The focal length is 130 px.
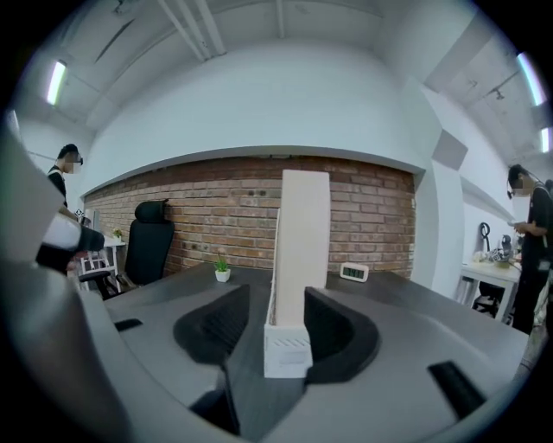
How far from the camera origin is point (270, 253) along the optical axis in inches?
28.70

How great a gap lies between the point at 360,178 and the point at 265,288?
31.41 inches

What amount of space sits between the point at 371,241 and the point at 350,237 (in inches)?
5.79

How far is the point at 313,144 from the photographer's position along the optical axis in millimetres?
595

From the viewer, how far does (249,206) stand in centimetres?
74.9

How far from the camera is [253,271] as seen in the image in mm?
679

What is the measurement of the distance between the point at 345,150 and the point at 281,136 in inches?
13.52

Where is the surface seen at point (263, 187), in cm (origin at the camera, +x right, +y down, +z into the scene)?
(-7.7, -19.4, 74.5)

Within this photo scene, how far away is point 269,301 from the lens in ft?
1.329

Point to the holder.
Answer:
(288, 346)

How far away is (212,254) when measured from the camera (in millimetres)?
760

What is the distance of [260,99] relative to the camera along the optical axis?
2.101 feet

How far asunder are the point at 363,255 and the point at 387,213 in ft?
1.030

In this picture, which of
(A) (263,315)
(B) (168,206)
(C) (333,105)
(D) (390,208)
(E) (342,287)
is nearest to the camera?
(A) (263,315)

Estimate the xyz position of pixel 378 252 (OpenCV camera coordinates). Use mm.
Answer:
(624, 196, 680)

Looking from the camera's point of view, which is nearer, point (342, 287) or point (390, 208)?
point (342, 287)

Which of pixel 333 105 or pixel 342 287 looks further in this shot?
pixel 333 105

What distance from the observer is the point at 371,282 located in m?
0.535
